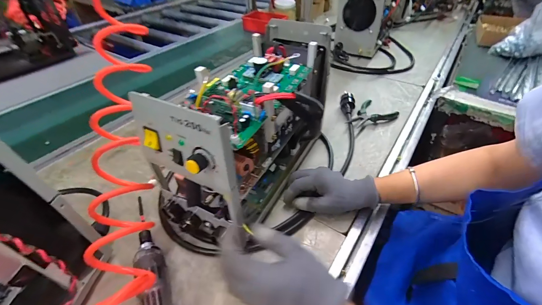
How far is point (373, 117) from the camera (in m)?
0.632
